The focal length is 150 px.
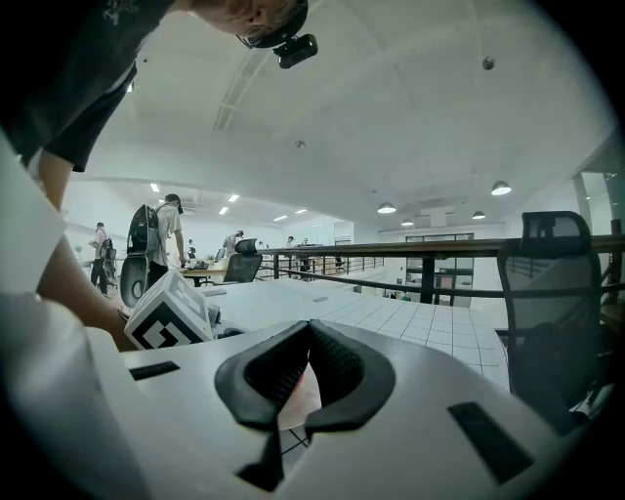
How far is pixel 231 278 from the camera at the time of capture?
1.502m

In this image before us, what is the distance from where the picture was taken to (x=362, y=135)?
2710 mm

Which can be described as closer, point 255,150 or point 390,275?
point 255,150

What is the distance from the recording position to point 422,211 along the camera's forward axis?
482.7cm

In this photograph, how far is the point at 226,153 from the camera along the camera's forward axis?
2.472m

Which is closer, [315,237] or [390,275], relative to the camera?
[315,237]

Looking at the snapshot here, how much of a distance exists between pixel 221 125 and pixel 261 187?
5.080 ft

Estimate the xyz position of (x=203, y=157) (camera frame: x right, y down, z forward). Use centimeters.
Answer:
(-215.5, -175.5, 223.8)

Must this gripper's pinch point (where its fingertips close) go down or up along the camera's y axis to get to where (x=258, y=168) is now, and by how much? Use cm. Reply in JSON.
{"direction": "up", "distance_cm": 181.3}

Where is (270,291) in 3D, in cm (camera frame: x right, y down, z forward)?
(-24.4, 25.7, 81.2)

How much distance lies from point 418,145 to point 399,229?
366.5 centimetres

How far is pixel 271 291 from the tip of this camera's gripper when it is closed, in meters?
0.770

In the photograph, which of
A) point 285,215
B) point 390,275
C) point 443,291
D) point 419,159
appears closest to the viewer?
point 443,291

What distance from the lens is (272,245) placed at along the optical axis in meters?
5.355

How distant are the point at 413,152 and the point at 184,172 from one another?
16.802 feet

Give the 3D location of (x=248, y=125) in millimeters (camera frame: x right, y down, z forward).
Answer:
(-1338, -2510, 2390)

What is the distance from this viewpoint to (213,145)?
2.270 meters

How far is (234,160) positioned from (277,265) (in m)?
2.570

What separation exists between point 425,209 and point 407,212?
0.695 metres

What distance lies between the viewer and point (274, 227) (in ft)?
17.699

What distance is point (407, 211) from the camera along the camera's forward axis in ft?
17.081

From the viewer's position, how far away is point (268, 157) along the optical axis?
300.5 centimetres

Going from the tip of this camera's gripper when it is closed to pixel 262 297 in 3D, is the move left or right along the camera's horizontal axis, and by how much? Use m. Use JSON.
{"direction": "left", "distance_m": 0.251}

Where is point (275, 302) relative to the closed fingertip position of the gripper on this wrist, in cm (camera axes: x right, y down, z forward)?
(-16.5, 20.1, 53.7)

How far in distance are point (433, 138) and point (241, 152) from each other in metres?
4.242

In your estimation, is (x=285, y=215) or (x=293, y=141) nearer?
(x=293, y=141)

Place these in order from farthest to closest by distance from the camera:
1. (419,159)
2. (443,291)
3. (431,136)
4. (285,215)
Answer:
(285,215)
(419,159)
(431,136)
(443,291)
